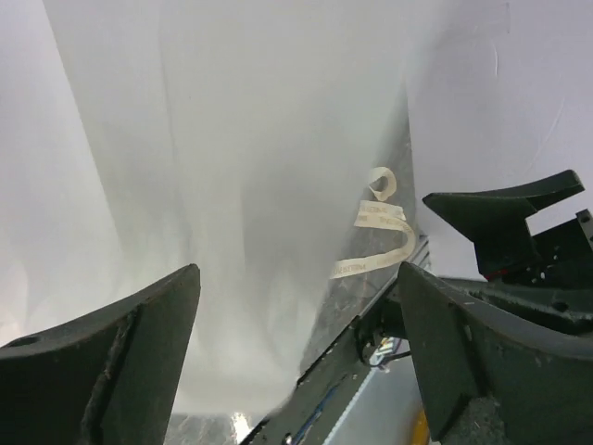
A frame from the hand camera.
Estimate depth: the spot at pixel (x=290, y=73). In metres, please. Its depth is about 0.434 metres.
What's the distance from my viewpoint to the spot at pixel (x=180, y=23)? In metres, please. Somewhere near 0.307 metres.
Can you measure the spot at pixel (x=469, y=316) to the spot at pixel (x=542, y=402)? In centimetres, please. Around 2.9 centimetres, point to point.
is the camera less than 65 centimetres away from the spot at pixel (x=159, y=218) yes
